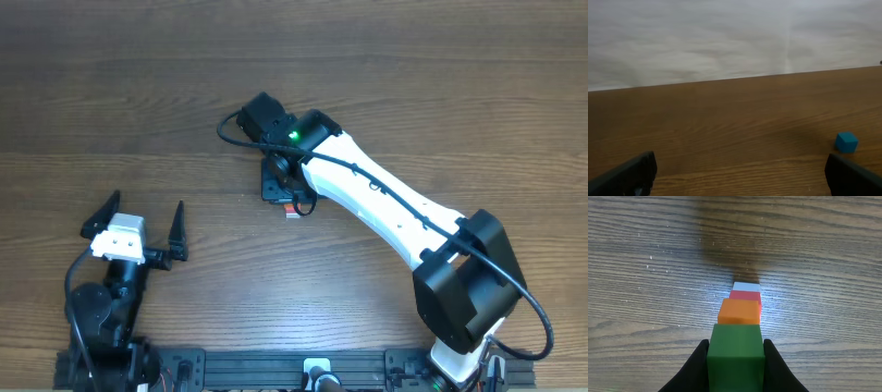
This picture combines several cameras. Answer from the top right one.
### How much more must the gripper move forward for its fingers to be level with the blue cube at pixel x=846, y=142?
18.5 centimeters

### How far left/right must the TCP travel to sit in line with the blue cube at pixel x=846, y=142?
right 18.0 centimeters

